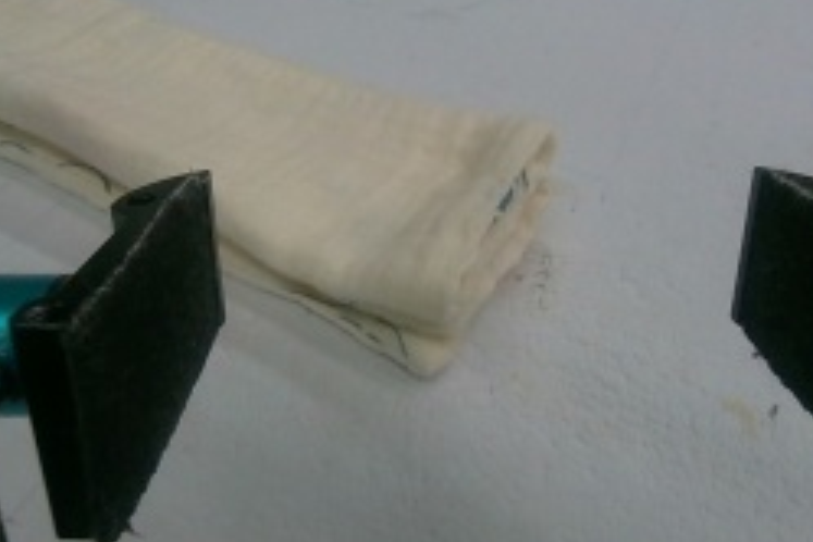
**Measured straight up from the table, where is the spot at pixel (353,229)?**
Its height is 0.8 in.

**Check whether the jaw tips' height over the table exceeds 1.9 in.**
Yes

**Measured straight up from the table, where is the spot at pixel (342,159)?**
It's 0.7 in up.

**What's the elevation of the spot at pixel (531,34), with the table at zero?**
Its height is 0.0 in.

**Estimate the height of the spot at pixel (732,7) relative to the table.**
Its height is 0.0 in.

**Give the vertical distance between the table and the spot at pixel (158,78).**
Its height is 0.8 in.

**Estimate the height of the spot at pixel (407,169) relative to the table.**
Its height is 0.7 in.

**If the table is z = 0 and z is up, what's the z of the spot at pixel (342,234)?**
It's 0.8 in up.

